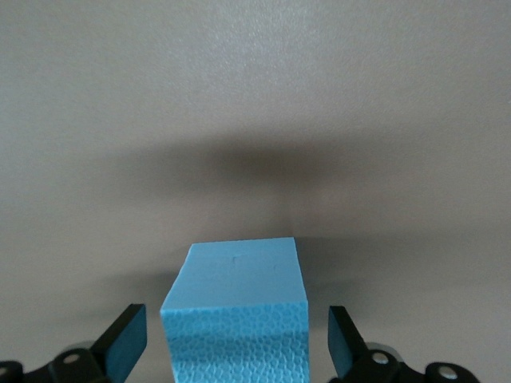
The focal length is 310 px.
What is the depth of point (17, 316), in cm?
19.7
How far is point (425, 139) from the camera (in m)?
0.16
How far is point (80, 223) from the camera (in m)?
0.18
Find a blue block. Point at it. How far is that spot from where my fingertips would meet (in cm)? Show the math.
Where the fingertips would meet: at (238, 311), depth ≈ 16.4 cm
Blue block: at (235, 318), depth ≈ 12.1 cm
Forward = object depth - fingertip depth = 12.1 - 16.4 = -4.3 cm
Right of the fingertips ≈ 0.1 cm
Down from the fingertips ≈ -1.4 cm
Straight-line distance = sqrt(forward^2 + right^2 + down^2) = sqrt((-4.3)^2 + 0.1^2 + (-1.4)^2) = 4.5 cm
